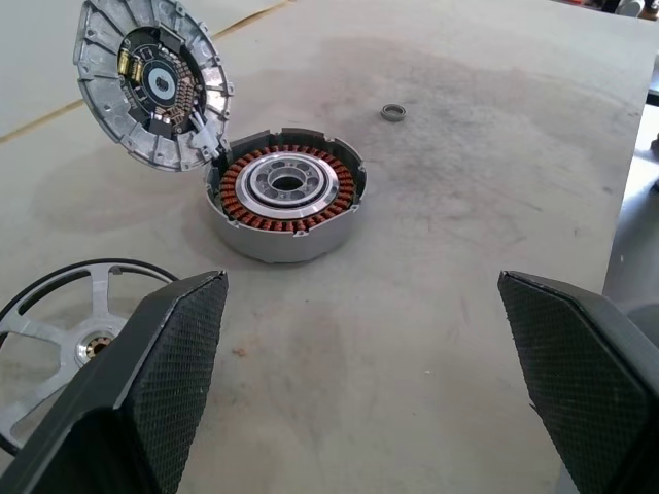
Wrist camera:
estimated depth of point (614, 105) (cm) ... 36.1
point (457, 211) observed depth (cm) ... 25.7
nearer of point (176, 113) and point (286, 375) ... point (286, 375)
